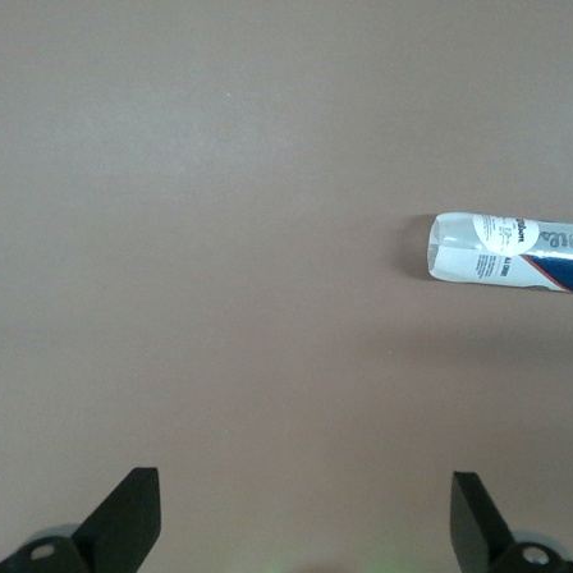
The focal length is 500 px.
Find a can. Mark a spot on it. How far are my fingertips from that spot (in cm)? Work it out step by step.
Where the fingertips would meet: at (306, 499), depth ≈ 16.4 cm
Can: at (477, 248), depth ≈ 51.0 cm
Forward = object depth - fingertip depth = 51.0 - 16.4 = 34.6 cm
Right of the fingertips ≈ 15.4 cm
Down from the fingertips ≈ -12.8 cm
Total distance = √(forward² + right² + down²) = √(34.6² + 15.4² + (-12.8)²) = 40.0 cm
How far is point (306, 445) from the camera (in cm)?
64.7
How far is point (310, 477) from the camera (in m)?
0.66
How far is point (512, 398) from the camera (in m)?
0.63
